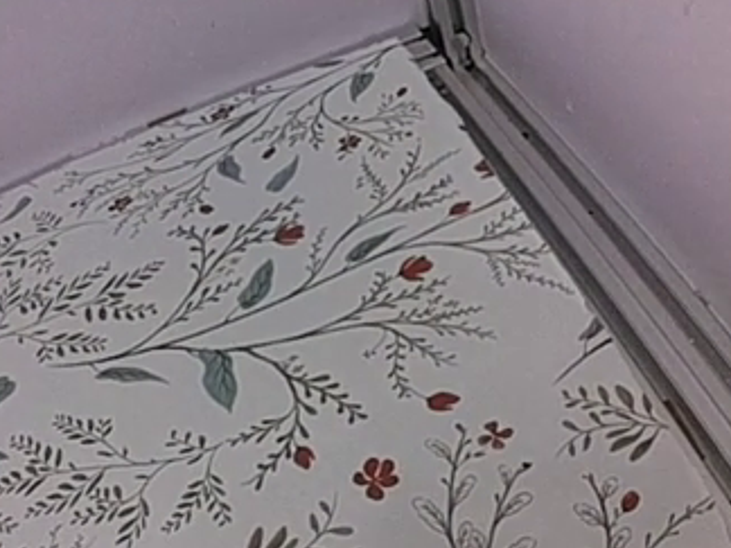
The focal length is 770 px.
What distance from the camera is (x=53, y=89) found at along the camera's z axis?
0.502m

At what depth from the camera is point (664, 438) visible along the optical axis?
0.825ft

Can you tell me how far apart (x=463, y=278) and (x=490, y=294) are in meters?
0.016

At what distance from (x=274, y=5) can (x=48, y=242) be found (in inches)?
8.79

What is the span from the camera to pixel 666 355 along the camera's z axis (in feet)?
0.929

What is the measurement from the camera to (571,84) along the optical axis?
0.401 m

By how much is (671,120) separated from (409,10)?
285mm

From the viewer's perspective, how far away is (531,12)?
1.371 feet

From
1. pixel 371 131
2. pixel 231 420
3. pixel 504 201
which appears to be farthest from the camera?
pixel 371 131

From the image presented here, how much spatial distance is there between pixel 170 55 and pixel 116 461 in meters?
0.311

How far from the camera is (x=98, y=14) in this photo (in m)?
0.480

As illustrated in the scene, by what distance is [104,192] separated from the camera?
1.513ft

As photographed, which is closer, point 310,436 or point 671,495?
point 671,495

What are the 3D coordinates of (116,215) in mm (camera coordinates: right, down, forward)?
(-147, -34, 438)

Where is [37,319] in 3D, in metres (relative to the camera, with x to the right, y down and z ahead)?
(-0.177, 0.025, 0.389)

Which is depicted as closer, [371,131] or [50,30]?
[371,131]

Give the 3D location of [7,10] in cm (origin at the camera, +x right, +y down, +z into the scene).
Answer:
(-24.2, -17.5, 45.9)

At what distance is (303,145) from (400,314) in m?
0.152

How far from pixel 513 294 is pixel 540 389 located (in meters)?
0.050

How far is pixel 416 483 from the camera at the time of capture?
26.7cm

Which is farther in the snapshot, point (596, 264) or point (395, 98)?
point (395, 98)

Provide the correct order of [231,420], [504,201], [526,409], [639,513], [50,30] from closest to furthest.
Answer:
[639,513] → [526,409] → [231,420] → [504,201] → [50,30]

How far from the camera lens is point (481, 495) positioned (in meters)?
0.257
